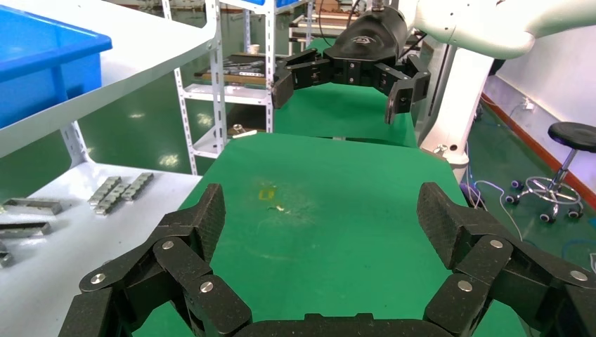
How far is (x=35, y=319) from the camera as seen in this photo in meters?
0.553

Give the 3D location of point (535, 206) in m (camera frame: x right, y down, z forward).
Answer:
(1.802, 0.264, 2.308)

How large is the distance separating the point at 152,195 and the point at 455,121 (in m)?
1.854

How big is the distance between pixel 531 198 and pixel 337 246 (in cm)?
254.6

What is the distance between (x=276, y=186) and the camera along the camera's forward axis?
706mm

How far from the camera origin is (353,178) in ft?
2.462

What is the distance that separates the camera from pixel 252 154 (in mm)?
823

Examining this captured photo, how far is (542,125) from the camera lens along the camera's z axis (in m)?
2.991

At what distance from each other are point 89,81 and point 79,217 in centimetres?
54.8

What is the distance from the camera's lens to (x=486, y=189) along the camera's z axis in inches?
97.12

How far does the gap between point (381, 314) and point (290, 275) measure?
151 mm

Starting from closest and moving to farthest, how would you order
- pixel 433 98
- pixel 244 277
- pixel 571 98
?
pixel 244 277 → pixel 433 98 → pixel 571 98

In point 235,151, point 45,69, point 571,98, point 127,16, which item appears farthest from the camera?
point 571,98

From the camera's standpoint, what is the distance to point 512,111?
346.7 centimetres

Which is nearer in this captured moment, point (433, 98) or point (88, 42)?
point (88, 42)

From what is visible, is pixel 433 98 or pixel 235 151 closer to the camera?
pixel 235 151

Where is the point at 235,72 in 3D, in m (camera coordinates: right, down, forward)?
(-0.359, -0.569, 1.741)

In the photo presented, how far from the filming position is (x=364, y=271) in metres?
0.516

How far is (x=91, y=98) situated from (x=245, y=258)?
32.7cm

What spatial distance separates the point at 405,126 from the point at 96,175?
1.197 metres

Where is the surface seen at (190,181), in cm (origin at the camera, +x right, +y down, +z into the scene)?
(-33.0, 2.8, 92.9)

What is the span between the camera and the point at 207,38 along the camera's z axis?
0.623 metres
